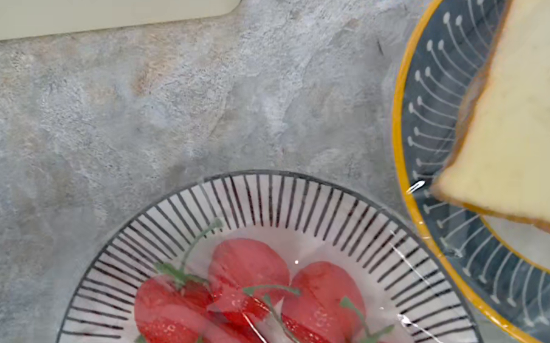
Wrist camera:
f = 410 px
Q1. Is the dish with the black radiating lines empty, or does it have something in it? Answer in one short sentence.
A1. It has red, tomato-like items with green stems in it.

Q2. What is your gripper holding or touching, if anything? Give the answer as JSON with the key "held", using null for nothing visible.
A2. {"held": null}

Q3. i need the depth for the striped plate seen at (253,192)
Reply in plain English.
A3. Measured from the camera, the striped plate seen at (253,192) is 0.208 m away.

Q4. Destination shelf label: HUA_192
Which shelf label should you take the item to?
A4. HUA_192

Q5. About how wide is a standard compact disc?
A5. A standard compact disc is about 12 centimetres across.

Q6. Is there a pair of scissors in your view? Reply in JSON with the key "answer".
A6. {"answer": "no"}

